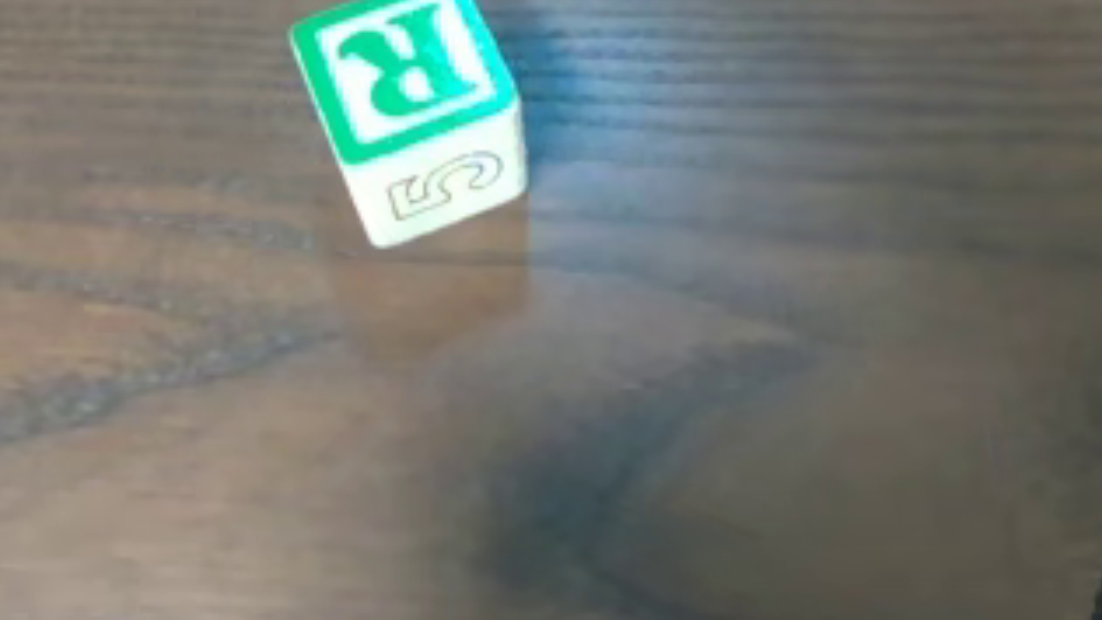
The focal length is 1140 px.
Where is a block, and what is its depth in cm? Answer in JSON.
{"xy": [404, 71], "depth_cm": 18.0}
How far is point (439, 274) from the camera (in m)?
0.197
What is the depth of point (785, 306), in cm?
19.2
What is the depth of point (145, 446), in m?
0.186
